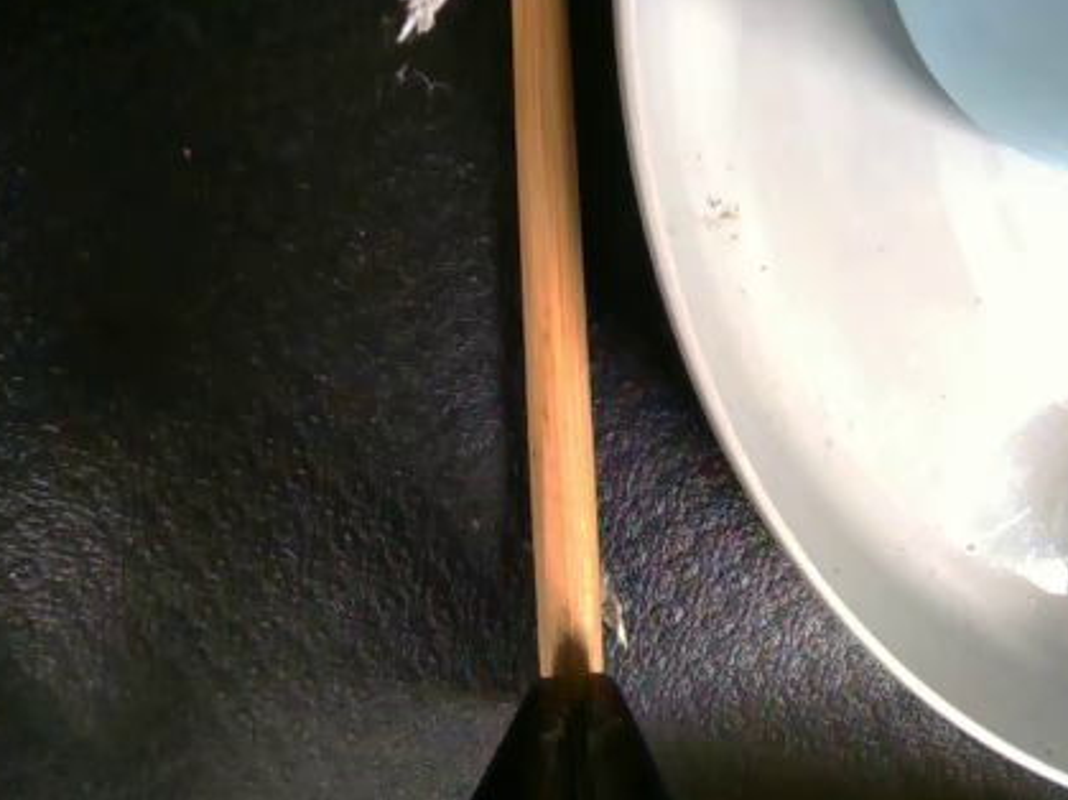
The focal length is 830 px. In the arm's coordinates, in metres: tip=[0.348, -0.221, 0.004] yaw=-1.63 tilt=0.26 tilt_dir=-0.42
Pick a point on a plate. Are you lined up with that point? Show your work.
Plate: at (1041, 365)
Spot straight below the gripper: (564, 676)
Gap right in the picture ≈ 0.058 m
Gap up in the picture ≈ 0.040 m
Picture right, in the arm's axes = (cos(yaw), sin(yaw)) = (cos(-1.63), sin(-1.63)) = (-0.059, -0.998)
Picture up, in the arm's axes = (-sin(yaw), cos(yaw)) = (0.998, -0.059)
Move = gap right × picture right + gap up × picture up = 0.058 × (-0.059, -0.998) + 0.040 × (0.998, -0.059) = (0.036, -0.060) m
Target = tip + move = (0.348, -0.221) + (0.036, -0.060) = (0.384, -0.281) m
Length of the move = √(0.036² + (-0.060)²) = 0.070 m
Lined up (within 0.02 m)? 0.070 ≥ 0.02, so no
